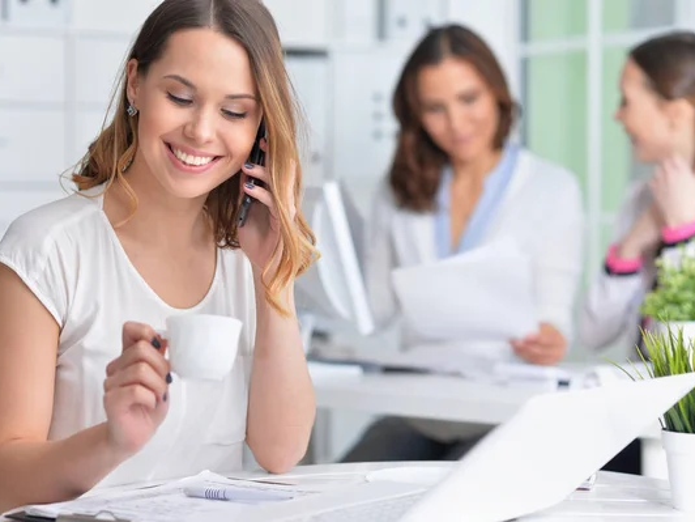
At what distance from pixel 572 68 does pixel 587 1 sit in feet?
0.74

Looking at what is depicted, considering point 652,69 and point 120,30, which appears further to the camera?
point 120,30

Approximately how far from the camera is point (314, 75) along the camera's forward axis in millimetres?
4320

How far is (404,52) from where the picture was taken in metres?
4.50

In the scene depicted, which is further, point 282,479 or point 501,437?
point 282,479

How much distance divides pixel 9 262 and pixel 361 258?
192cm

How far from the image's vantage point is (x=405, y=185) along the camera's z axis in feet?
11.0

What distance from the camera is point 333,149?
441 cm

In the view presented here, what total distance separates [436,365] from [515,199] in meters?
0.64

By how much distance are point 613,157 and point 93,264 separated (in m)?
2.65

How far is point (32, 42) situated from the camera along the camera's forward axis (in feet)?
12.8

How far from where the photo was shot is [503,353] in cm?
301

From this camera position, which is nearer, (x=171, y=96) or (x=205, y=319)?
(x=205, y=319)

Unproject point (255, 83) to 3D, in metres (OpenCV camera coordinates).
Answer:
(-0.13, -0.24, 1.70)

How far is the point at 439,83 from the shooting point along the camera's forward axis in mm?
3365

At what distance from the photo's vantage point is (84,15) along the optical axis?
13.1ft

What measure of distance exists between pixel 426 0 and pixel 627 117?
141 cm

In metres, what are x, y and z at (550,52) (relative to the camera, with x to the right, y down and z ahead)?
(0.70, -0.72, 4.30)

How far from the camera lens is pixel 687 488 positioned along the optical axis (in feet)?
4.59

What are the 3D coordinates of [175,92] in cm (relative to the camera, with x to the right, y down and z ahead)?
(-23, -23, 168)

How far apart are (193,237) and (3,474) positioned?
50cm

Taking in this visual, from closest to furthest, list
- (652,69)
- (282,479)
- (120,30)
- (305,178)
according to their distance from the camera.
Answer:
1. (282,479)
2. (305,178)
3. (652,69)
4. (120,30)

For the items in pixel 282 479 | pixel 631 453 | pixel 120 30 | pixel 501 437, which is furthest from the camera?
pixel 120 30
